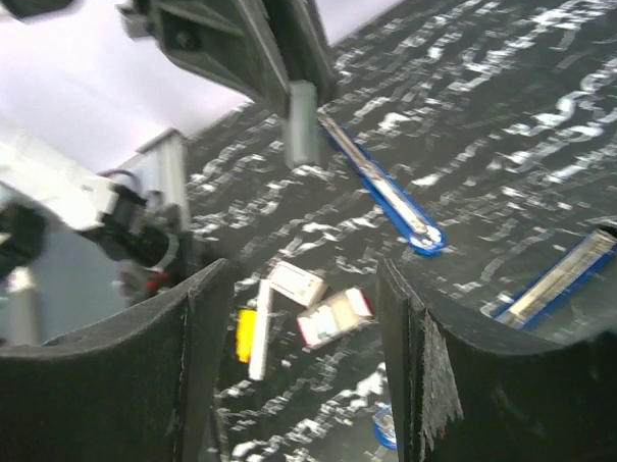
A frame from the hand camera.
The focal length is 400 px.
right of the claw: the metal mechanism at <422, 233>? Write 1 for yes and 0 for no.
1
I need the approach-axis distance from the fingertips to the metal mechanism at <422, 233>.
around 7.7 in
